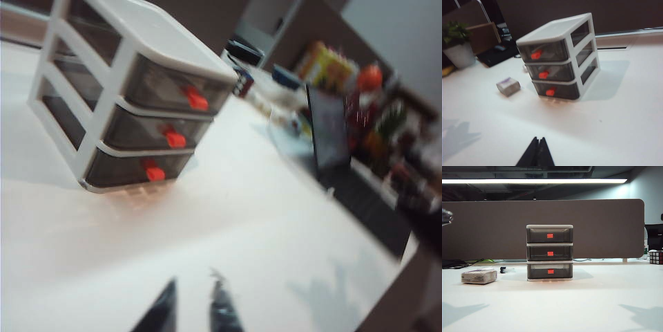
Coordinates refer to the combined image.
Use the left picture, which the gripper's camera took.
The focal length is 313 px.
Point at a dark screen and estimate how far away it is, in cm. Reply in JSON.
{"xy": [327, 128], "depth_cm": 82.7}
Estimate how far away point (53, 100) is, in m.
0.352
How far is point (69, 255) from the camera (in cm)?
25.6
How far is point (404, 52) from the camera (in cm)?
224.4
